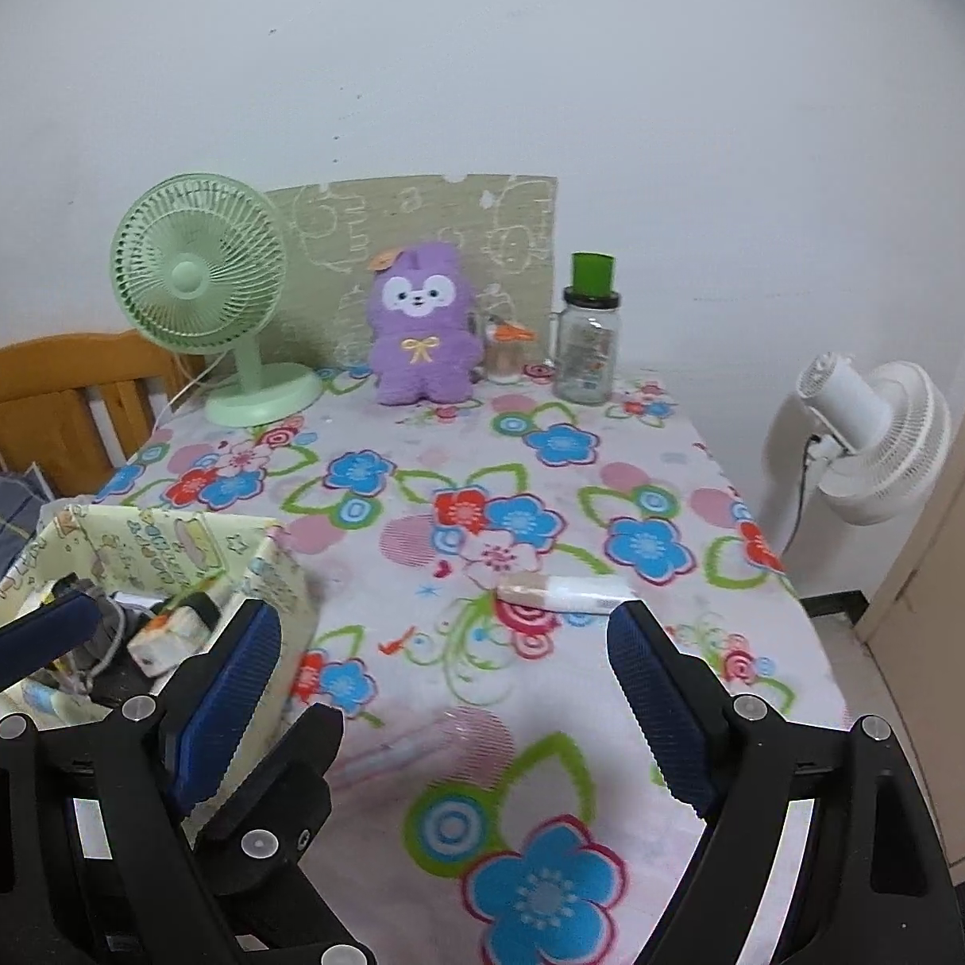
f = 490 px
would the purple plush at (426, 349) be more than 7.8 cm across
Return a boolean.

True

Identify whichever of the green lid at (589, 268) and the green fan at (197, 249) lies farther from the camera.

The green lid.

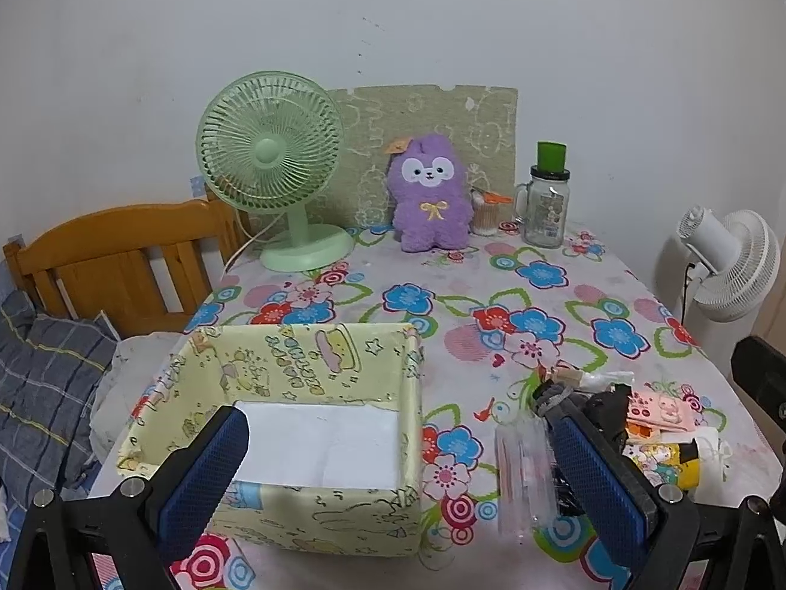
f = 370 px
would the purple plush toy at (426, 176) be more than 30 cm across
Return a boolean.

False

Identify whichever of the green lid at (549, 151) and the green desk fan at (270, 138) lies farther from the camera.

The green lid.

